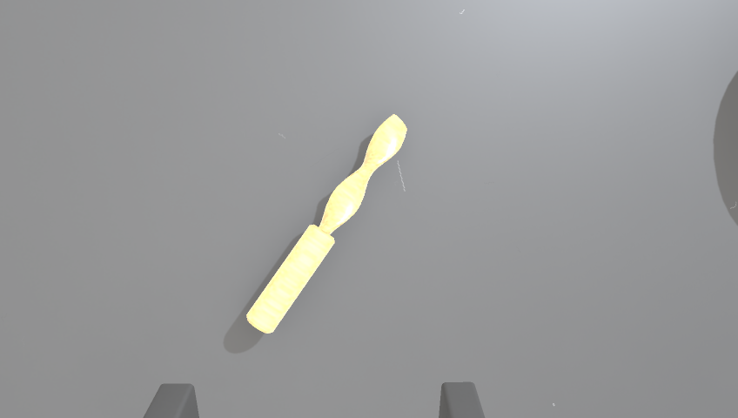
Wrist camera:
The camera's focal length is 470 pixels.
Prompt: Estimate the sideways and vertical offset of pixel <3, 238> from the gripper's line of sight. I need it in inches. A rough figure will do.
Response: 3 inches to the left and 1 inch up

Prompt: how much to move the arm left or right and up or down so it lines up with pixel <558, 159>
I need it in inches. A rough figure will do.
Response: 3 inches to the right and 2 inches up

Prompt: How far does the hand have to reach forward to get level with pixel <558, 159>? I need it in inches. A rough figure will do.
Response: around 3 inches

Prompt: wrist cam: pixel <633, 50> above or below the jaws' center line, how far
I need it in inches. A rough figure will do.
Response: 3 inches up

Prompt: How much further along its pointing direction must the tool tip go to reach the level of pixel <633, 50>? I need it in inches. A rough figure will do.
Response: around 4 inches

